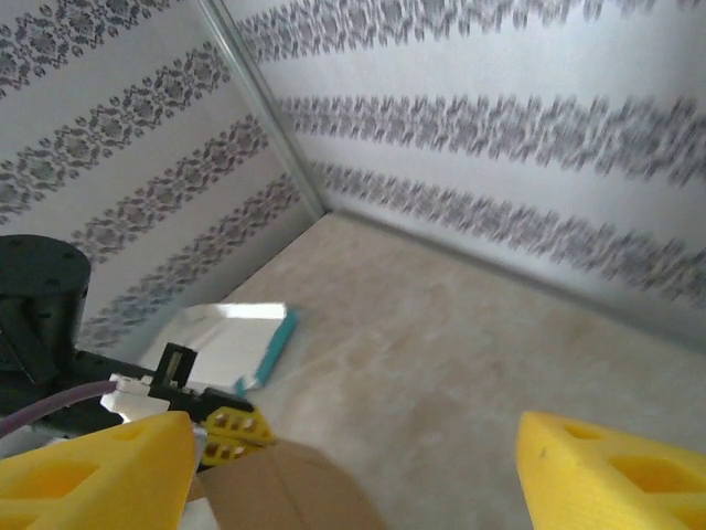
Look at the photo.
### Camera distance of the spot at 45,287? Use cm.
23.6 cm

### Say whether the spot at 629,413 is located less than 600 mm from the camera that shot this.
yes

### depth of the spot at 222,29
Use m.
0.720 m

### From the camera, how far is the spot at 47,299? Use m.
0.233 m

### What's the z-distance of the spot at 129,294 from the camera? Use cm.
78.1 cm

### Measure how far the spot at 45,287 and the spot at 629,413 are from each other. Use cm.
46.5 cm

